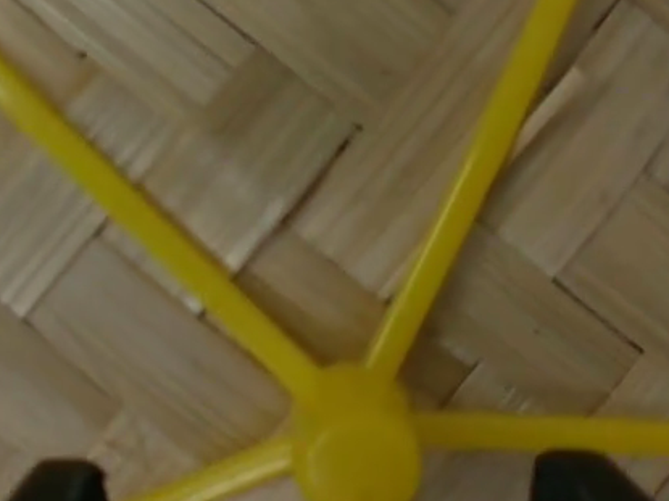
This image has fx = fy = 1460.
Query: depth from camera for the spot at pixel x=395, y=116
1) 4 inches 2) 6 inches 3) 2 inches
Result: 2)
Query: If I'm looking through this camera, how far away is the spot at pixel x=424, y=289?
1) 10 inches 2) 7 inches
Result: 2)
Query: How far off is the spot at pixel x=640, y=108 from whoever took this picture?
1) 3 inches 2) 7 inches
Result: 2)
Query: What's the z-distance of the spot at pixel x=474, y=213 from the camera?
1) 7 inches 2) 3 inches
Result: 1)
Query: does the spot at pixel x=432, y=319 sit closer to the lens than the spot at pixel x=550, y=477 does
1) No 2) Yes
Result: 1)
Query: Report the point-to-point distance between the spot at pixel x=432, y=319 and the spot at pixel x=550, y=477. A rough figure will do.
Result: 2 inches
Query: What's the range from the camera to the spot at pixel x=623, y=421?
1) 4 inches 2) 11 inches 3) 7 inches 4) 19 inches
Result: 3)
